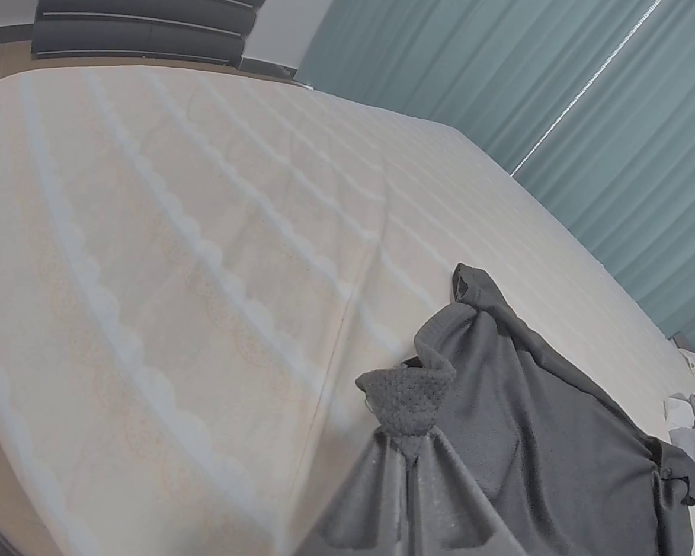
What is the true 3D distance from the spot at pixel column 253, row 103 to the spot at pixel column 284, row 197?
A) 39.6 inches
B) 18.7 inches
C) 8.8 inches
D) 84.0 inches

C

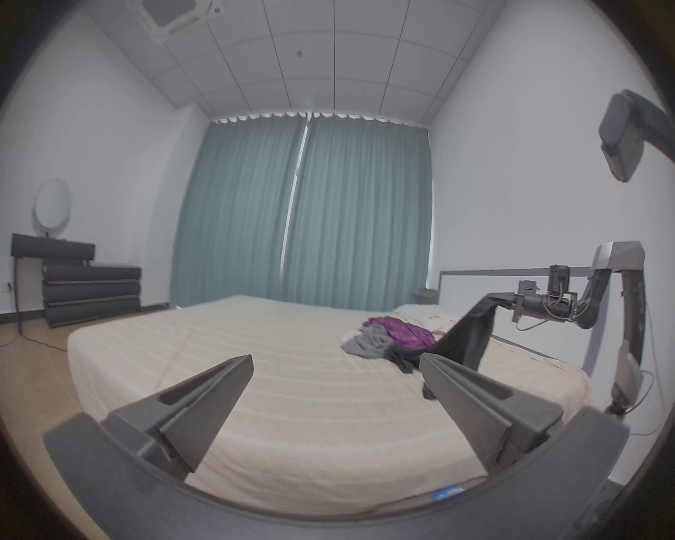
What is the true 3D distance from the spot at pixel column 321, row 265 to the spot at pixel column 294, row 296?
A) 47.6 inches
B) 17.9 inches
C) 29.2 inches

B

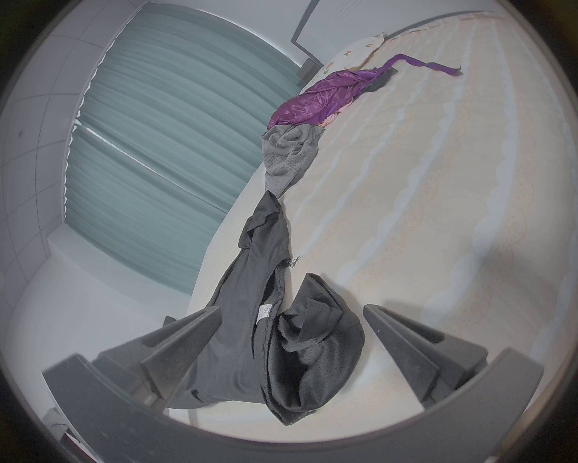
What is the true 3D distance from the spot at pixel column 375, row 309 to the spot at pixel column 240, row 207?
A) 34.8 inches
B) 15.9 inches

A

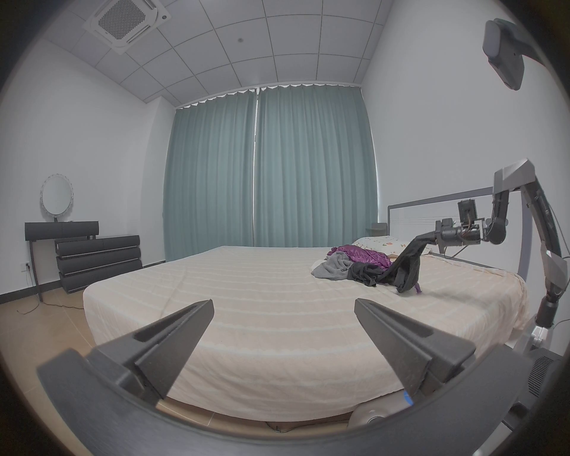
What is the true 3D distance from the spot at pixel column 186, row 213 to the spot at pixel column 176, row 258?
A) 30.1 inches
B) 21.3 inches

A

